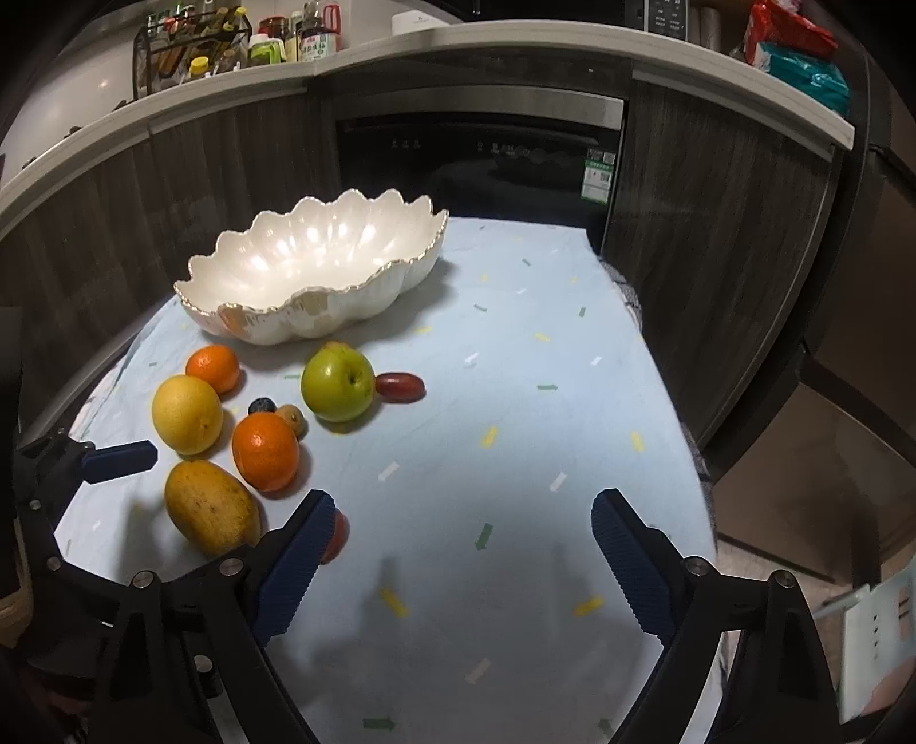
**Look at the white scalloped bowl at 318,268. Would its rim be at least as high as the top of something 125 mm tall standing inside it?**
nope

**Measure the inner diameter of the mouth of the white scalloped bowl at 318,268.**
268 mm

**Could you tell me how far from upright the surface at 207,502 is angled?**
77 degrees

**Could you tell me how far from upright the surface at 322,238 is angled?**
45 degrees

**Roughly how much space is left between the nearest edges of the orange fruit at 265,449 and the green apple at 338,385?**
23 mm

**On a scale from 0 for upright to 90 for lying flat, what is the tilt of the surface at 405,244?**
44 degrees

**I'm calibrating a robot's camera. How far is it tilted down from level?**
42 degrees

